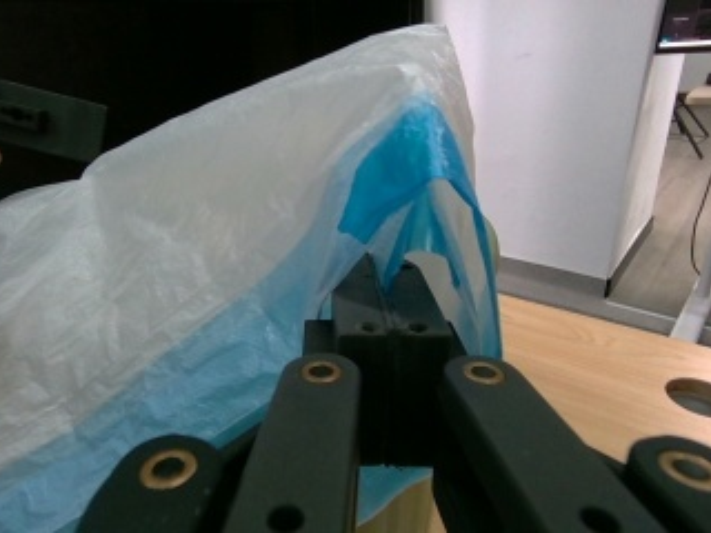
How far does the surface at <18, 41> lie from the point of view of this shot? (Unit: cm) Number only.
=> 95.6
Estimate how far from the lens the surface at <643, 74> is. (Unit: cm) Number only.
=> 151.3
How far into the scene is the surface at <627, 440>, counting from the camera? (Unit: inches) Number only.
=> 14.5
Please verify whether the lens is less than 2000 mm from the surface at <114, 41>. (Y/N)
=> Y
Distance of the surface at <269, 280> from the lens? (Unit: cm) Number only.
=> 10.8
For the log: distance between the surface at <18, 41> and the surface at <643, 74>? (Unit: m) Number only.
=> 1.673
